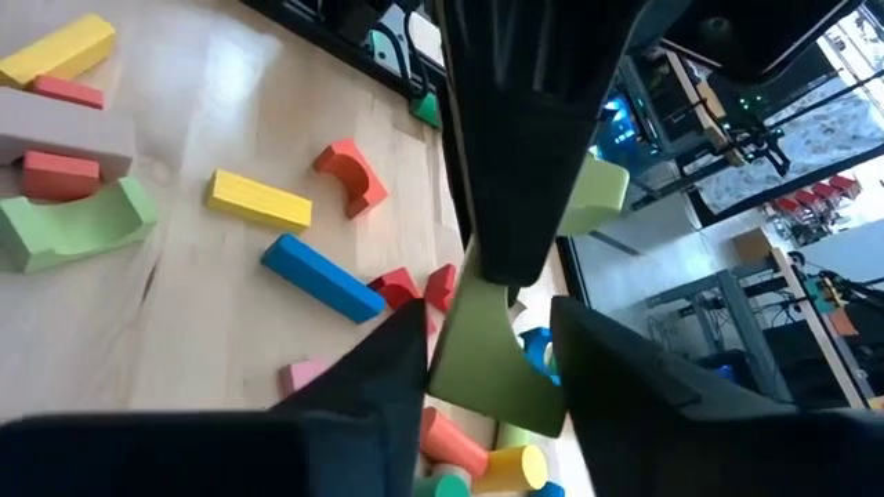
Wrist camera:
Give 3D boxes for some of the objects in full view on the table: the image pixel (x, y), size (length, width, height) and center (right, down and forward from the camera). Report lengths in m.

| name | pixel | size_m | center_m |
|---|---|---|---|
| red arch block | [341, 159] | [0.061, 0.028, 0.028] | [-0.080, -0.059, 0.390] |

